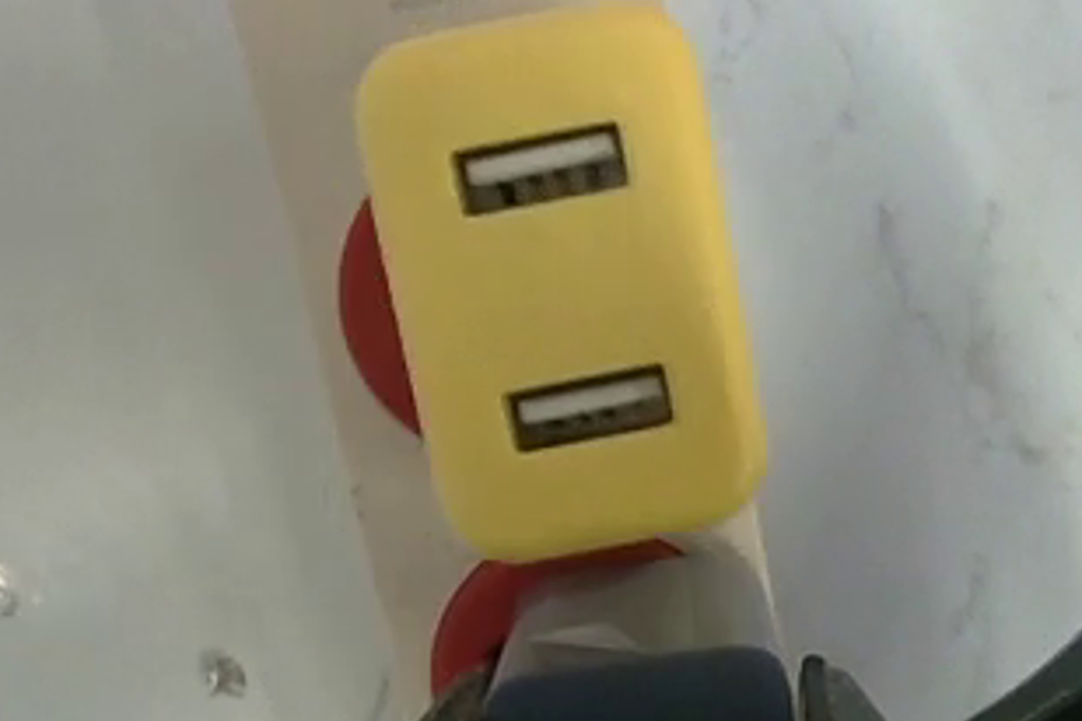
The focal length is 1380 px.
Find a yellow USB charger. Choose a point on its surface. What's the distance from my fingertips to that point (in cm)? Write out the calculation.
Where the fingertips would meet: pixel (659, 708), depth ≈ 14.9 cm
Yellow USB charger: pixel (533, 148), depth ≈ 11.2 cm
Forward = object depth − fingertip depth = 11.2 − 14.9 = -3.7 cm
Right of the fingertips ≈ -1.0 cm
Down from the fingertips ≈ -5.0 cm
Distance = √(forward² + right² + down²) = √((-3.7)² + (-1.0)² + (-5.0)²) = 6.3 cm
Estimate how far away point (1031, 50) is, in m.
0.272
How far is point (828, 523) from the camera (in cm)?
24.1
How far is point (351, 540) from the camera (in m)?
0.183
